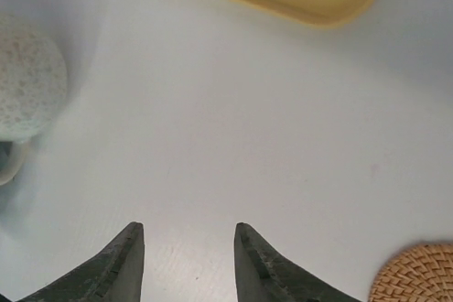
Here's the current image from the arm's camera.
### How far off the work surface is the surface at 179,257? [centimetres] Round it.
0 cm

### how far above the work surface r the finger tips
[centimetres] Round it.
15 cm

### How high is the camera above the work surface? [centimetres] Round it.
29 cm

